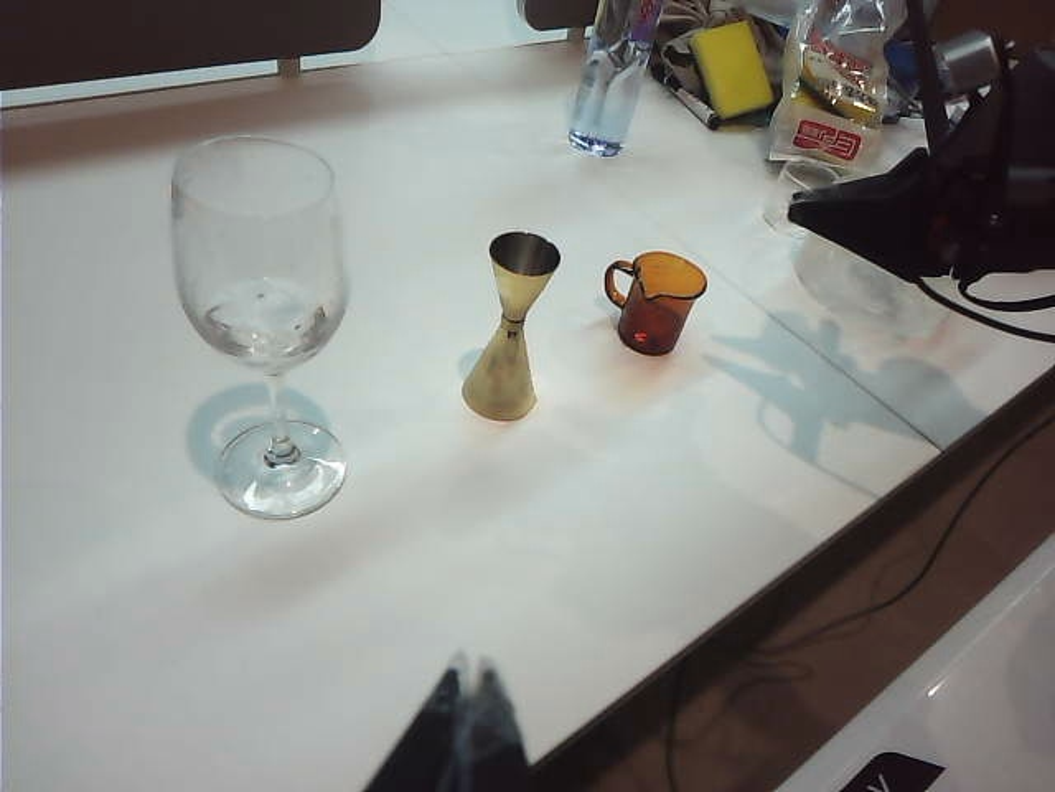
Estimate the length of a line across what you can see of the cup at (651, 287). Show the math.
Physical size: about 7.7 cm
Opposite edges: (623, 338), (670, 253)
Apparent size = sqrt((670 - 623)^2 + (338 - 253)^2) = 97 px
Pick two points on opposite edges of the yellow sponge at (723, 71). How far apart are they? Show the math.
Physical size: about 7.4 cm
Opposite edges: (703, 79), (761, 59)
Apparent size = sqrt((761 - 703)^2 + (79 - 59)^2) = 61 px
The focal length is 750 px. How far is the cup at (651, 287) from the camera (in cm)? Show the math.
Distance from the camera = focal length * physical size / apparent size = 750 * 7.7 / 97 = 59.5 cm
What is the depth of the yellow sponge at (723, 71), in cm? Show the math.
Distance from the camera = focal length * physical size / apparent size = 750 * 7.4 / 61 = 91.0 cm
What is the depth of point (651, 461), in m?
0.521
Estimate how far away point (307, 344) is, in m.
0.347
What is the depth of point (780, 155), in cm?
84.4
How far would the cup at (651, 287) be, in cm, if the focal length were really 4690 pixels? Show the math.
Distance from the camera = focal length * physical size / apparent size = 4690 * 7.7 / 97 = 372.3 cm
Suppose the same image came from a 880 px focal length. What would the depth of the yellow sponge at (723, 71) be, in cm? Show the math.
Distance from the camera = focal length * physical size / apparent size = 880 * 7.4 / 61 = 106.8 cm
